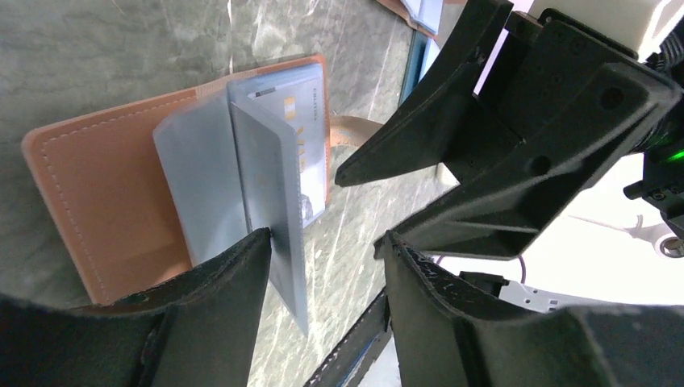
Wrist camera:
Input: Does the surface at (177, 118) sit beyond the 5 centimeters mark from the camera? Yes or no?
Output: Yes.
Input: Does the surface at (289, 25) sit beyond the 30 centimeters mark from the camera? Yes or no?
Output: No.
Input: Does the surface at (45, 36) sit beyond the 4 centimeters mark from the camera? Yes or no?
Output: Yes.
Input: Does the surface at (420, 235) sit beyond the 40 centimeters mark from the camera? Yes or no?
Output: No.
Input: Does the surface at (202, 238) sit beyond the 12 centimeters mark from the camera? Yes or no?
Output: Yes.
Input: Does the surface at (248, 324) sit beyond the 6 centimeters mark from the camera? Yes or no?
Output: Yes.
